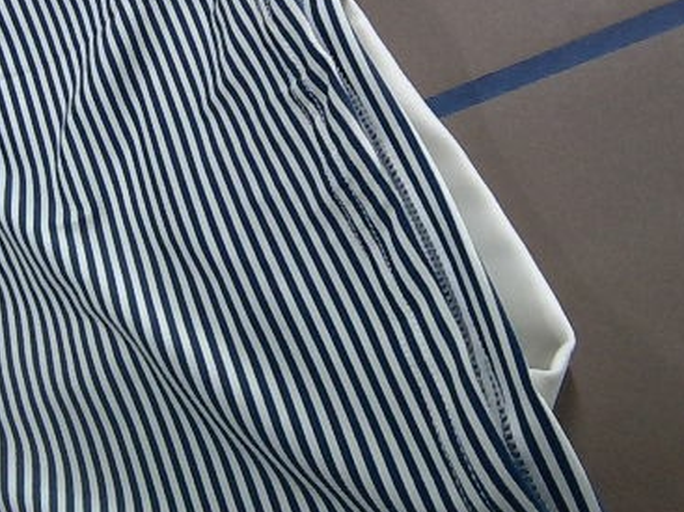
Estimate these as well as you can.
The camera's distance to the point at x=509, y=334 comes out to 28.0 cm.
The camera's distance to the point at x=68, y=475 comes out to 32.5 cm.
The camera's distance to the point at x=424, y=181 comes out to 30.7 cm.
The camera's distance to the point at x=375, y=58 comes out to 33.0 cm.
The camera's distance to the point at x=489, y=356 comes out to 28.4 cm.
